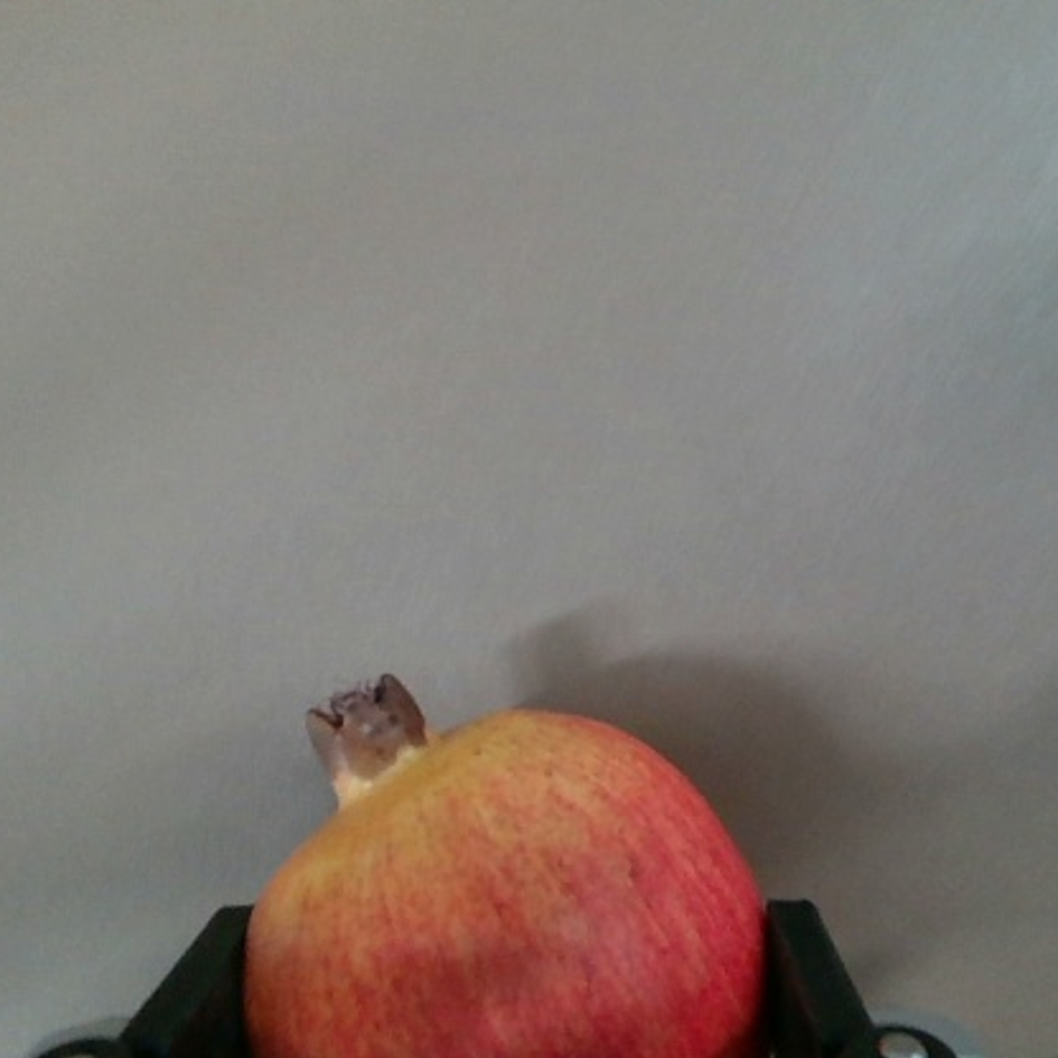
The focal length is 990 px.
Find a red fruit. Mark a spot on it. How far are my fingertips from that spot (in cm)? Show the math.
Where the fingertips would meet: at (518, 934), depth ≈ 16.4 cm
Red fruit: at (507, 977), depth ≈ 12.1 cm
Ahead = object depth - fingertip depth = 12.1 - 16.4 = -4.3 cm
Right of the fingertips ≈ 0.1 cm
Down from the fingertips ≈ -1.0 cm
Distance = √(ahead² + right² + down²) = √((-4.3)² + 0.1² + (-1.0)²) = 4.4 cm
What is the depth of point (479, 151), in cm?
17.6
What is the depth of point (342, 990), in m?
0.124
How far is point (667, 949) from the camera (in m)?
0.127
